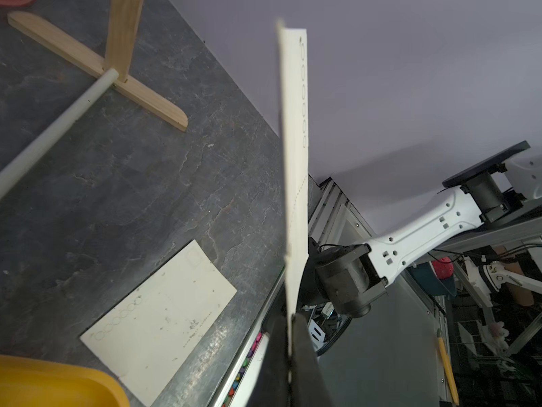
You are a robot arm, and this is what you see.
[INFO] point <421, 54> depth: 0.39 meters.
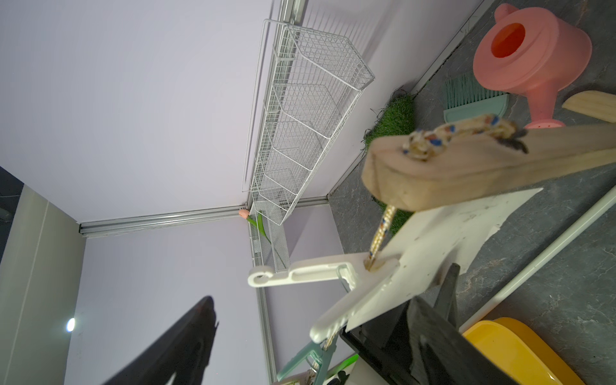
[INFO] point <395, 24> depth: 0.40 meters.
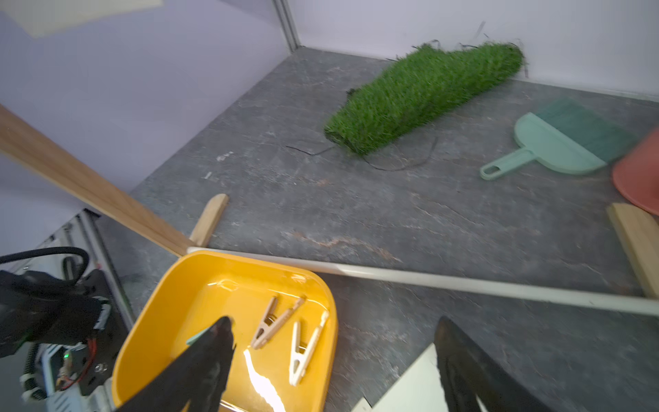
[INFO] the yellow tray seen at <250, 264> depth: 0.29 meters.
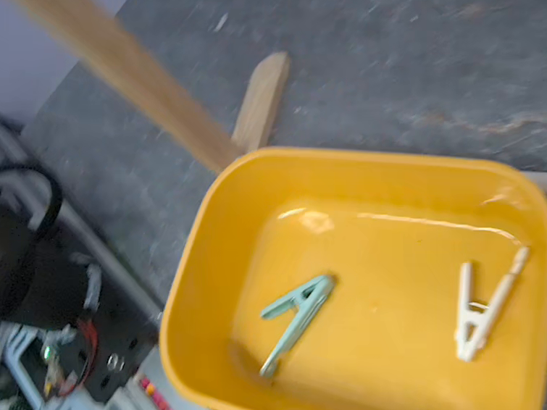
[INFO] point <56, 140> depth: 0.61 meters.
